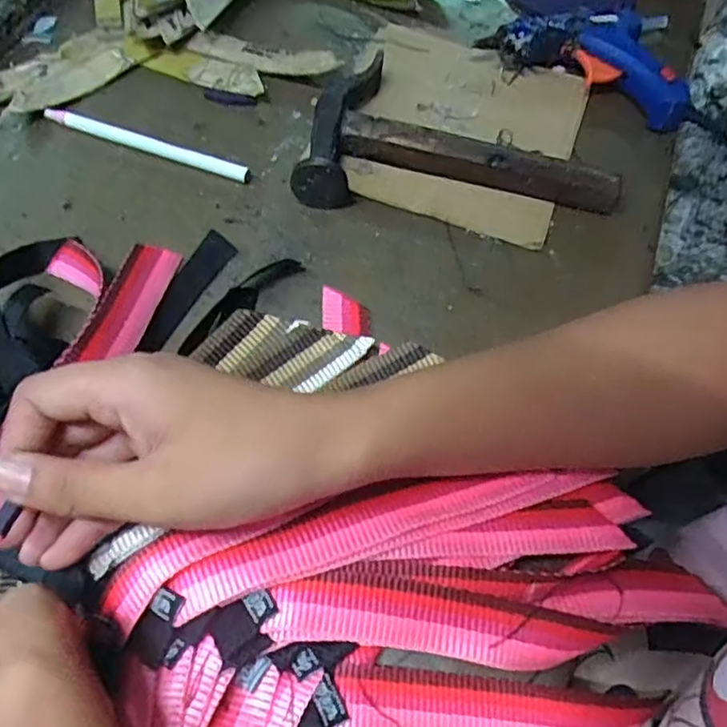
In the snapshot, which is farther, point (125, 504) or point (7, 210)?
point (7, 210)

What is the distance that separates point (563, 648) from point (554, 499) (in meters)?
0.063

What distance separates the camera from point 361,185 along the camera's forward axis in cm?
37.1

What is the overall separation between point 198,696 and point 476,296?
234 millimetres

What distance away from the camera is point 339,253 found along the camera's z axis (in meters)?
0.349

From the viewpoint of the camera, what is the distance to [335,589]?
9.27 inches

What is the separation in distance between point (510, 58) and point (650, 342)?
26.4 cm

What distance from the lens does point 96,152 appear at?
0.375m

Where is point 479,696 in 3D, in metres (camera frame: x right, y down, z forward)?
(0.046, 0.133, 0.242)

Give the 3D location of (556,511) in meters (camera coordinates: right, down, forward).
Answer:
(0.086, 0.066, 0.271)

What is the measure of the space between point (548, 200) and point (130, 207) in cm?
25.1

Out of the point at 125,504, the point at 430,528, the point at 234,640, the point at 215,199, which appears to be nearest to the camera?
the point at 125,504

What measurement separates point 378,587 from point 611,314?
0.510ft

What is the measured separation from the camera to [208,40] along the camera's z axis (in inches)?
16.91

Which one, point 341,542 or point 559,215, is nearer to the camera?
point 341,542

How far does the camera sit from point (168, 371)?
21.0 cm

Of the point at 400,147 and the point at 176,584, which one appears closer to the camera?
the point at 176,584

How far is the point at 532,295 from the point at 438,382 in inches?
5.33

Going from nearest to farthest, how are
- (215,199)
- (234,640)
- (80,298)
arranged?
(234,640)
(80,298)
(215,199)

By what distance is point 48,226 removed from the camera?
35.2cm

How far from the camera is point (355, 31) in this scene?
43.8cm

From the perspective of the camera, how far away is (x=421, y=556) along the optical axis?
0.821 ft

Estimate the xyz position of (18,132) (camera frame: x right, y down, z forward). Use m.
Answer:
(-0.217, -0.145, 0.381)
